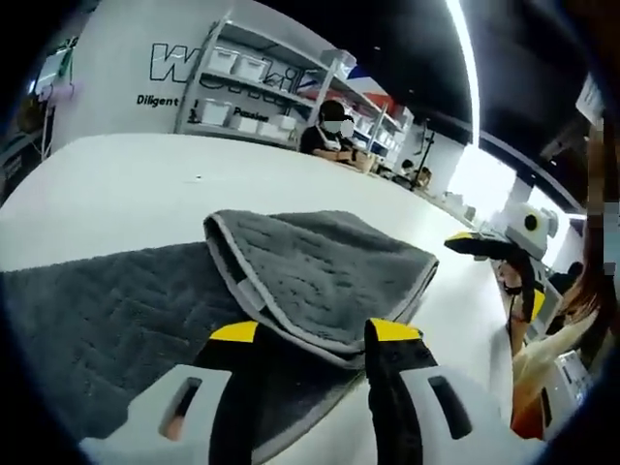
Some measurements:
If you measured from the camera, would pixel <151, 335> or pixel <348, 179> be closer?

pixel <151, 335>

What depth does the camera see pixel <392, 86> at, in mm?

3407

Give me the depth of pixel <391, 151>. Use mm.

4577

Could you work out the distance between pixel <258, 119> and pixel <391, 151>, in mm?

3470

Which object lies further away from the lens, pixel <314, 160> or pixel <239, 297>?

pixel <314, 160>

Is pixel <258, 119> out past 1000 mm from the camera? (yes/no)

yes

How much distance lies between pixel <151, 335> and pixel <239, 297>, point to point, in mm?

63

